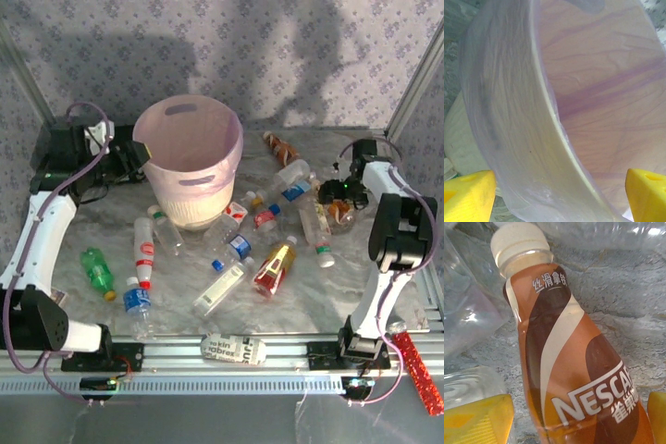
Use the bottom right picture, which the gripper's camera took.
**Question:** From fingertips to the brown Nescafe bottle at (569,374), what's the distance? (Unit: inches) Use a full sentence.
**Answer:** The distance separating the brown Nescafe bottle at (569,374) from the fingertips is 1.1in.

